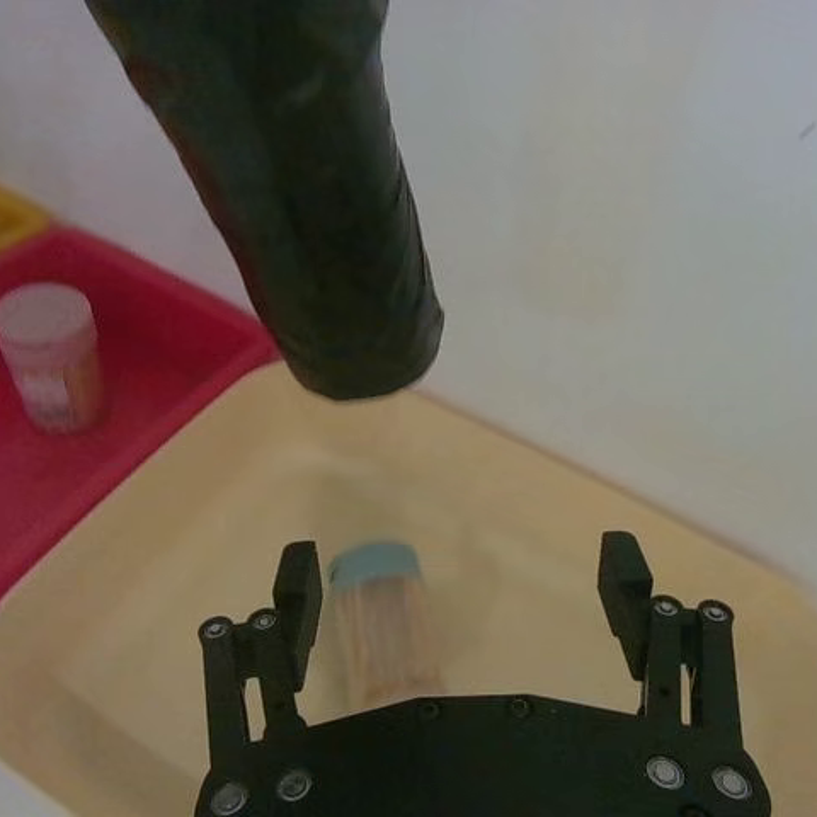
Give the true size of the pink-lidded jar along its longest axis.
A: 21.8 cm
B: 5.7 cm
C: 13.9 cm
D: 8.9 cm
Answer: D
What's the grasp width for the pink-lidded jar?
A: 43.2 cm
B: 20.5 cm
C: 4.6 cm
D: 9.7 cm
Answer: C
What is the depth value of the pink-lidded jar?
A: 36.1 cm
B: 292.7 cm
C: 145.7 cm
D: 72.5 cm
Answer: A
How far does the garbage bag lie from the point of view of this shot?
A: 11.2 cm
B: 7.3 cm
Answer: A
